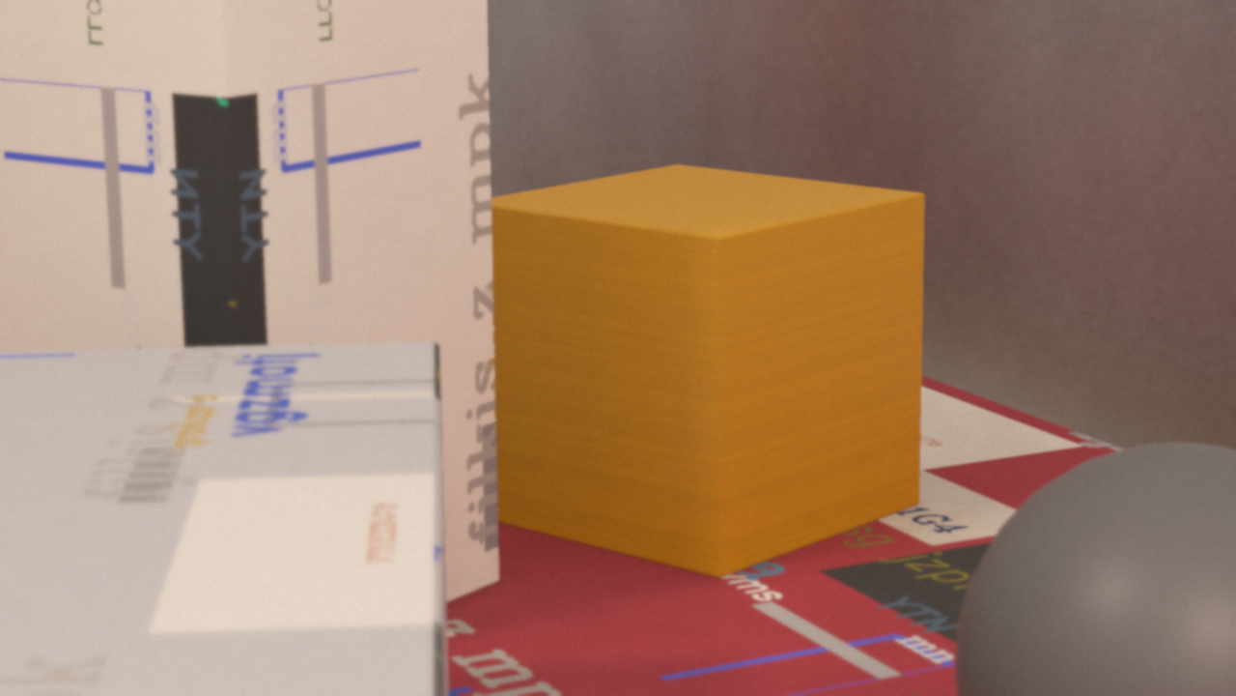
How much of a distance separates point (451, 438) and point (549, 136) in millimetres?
497

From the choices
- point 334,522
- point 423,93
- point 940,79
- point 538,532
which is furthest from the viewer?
point 940,79

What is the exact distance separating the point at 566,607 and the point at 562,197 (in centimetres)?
8.7

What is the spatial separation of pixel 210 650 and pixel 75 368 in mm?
126

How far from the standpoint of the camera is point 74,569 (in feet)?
0.866

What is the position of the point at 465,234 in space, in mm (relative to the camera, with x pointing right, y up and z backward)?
(-26, 20, -434)

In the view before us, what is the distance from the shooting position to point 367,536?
275 millimetres

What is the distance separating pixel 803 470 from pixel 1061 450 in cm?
9.3

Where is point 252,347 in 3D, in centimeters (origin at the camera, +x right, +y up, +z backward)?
(-5.3, 0.0, -36.9)

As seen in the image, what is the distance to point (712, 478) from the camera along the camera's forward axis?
1.484 ft

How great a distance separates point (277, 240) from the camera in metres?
0.395

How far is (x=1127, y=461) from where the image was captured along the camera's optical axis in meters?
0.317

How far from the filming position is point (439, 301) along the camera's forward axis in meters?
0.431

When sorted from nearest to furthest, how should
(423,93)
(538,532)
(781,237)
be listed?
1. (423,93)
2. (781,237)
3. (538,532)

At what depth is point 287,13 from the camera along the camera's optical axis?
0.391m

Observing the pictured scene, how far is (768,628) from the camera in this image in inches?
16.87

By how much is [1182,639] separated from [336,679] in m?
0.114

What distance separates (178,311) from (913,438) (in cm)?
16.3

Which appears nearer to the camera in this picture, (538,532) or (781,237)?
(781,237)

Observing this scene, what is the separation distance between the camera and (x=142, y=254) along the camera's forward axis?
399 mm

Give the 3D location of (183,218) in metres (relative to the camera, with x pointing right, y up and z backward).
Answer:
(-0.068, 0.020, -0.392)

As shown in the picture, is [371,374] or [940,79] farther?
[940,79]
